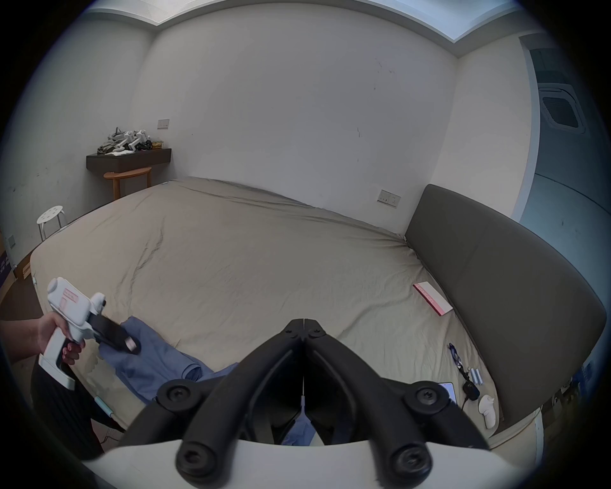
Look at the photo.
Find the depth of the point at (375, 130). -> 42.7 inches or so.
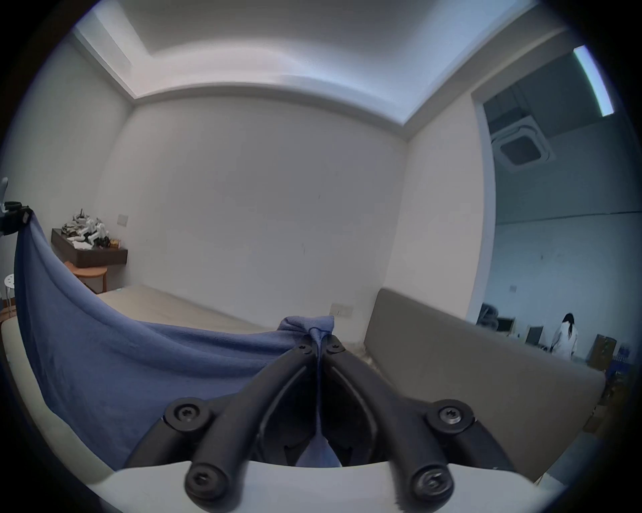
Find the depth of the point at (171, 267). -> 48.4 inches or so.
